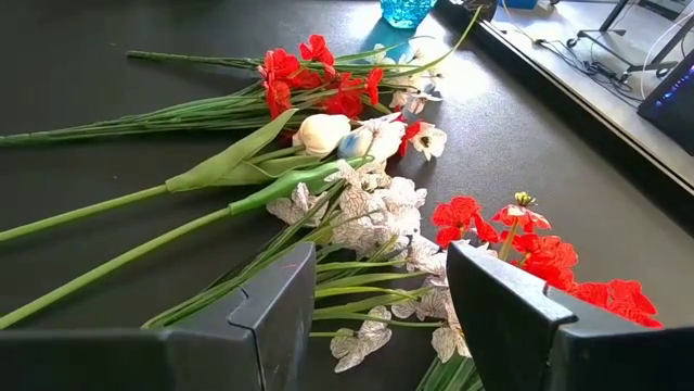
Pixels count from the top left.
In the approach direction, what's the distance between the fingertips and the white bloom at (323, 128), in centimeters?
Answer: 16.0cm
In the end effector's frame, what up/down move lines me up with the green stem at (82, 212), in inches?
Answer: Down: 0.9in
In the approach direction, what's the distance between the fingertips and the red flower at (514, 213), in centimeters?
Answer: 9.1cm
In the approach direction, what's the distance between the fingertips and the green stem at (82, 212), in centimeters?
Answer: 8.4cm
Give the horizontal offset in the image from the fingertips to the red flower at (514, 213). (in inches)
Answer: Right: 3.2in
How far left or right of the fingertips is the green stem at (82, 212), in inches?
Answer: Left: 6.4in
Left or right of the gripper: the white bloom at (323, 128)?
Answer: Left
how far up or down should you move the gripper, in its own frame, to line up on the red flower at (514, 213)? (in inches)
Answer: Down: 1.0in
